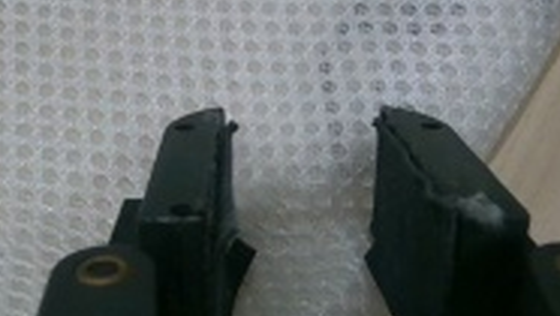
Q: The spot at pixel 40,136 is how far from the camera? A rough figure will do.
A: ~11 centimeters
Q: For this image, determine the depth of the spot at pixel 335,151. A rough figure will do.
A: ~10 centimeters
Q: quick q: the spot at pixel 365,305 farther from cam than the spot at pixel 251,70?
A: no
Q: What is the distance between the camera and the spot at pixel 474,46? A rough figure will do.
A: ~12 centimeters
